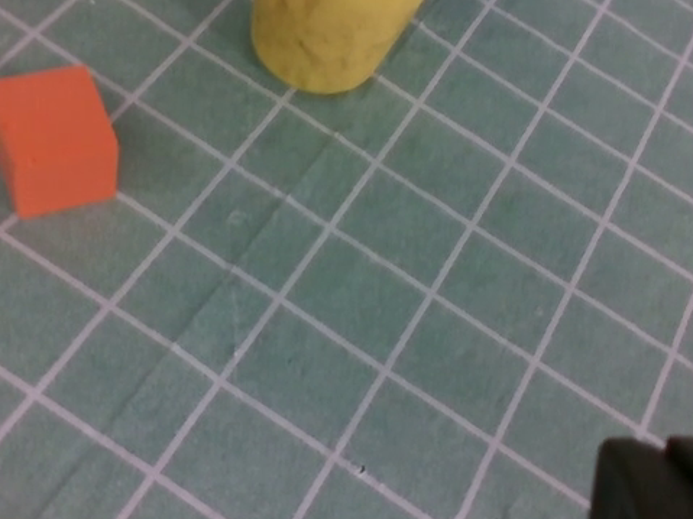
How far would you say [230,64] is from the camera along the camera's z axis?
381mm

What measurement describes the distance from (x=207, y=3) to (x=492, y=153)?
146 mm

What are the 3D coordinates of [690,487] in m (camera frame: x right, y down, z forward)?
(0.038, 0.025, 0.099)

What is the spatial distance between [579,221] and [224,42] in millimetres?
178

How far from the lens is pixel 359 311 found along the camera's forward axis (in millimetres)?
344

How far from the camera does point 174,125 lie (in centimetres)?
35.8

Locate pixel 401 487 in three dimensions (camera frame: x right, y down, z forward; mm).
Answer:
(20, 82, 316)

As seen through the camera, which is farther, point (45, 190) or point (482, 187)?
point (482, 187)

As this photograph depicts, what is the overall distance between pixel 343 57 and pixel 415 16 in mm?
86

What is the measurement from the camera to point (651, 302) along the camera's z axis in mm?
391

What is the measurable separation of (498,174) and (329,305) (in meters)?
0.111

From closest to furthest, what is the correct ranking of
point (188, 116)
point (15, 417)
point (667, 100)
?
1. point (15, 417)
2. point (188, 116)
3. point (667, 100)

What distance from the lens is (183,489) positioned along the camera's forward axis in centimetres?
29.3

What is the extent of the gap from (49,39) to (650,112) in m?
0.288

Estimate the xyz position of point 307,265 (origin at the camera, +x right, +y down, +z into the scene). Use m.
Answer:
(-0.016, 0.002, 0.347)

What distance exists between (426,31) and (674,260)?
0.158 meters

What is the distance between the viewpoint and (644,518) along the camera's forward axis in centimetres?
9.2

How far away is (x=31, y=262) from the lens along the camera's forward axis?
0.313 metres

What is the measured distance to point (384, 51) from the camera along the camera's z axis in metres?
0.375

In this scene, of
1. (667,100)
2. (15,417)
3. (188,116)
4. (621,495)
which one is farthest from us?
(667,100)

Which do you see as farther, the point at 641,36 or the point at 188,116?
the point at 641,36

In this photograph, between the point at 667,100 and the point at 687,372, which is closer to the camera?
the point at 687,372

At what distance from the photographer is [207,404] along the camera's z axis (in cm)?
30.8
